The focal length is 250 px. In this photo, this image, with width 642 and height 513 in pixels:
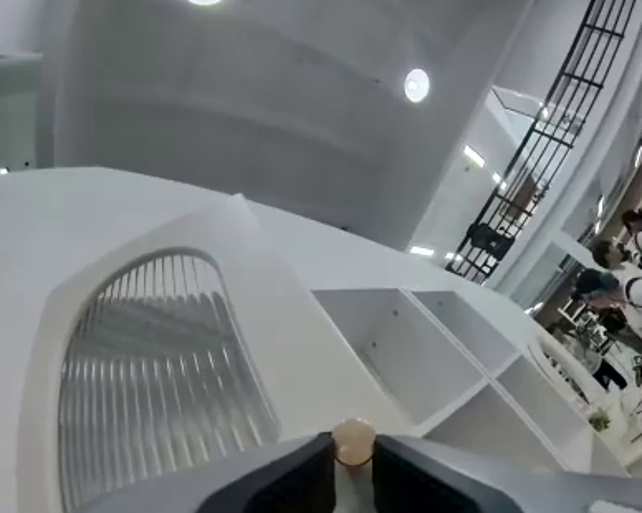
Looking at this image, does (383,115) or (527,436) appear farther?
(383,115)

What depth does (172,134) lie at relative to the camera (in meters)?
3.643

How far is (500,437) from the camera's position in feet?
1.129

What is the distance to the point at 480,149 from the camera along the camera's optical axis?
16.767 ft

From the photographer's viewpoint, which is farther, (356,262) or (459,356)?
(356,262)

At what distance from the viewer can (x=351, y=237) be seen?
1.756 metres

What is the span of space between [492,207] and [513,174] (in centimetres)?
75.6

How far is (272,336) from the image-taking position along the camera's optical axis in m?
0.142

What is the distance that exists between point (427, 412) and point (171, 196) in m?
1.581

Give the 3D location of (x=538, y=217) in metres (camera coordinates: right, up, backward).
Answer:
(3.397, 0.808, -3.209)

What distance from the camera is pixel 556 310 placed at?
4245 mm

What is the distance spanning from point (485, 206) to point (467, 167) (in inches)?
59.74

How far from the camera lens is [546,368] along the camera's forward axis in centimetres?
102.3

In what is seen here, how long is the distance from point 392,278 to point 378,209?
4550mm

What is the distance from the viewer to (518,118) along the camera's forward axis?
4.582 m

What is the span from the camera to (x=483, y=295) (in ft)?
6.015

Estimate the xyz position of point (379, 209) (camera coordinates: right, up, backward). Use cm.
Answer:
(130.1, 109.5, -564.7)

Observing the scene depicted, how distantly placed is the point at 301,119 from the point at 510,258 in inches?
166.29

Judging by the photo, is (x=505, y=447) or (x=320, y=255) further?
(x=320, y=255)

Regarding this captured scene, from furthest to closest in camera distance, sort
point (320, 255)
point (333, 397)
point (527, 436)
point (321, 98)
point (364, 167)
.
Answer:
1. point (364, 167)
2. point (321, 98)
3. point (320, 255)
4. point (527, 436)
5. point (333, 397)

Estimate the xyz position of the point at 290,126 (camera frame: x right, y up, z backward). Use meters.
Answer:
(-0.548, 2.243, -4.287)

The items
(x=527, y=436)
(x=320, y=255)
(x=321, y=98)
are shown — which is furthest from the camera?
(x=321, y=98)

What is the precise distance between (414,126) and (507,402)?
219.05 inches
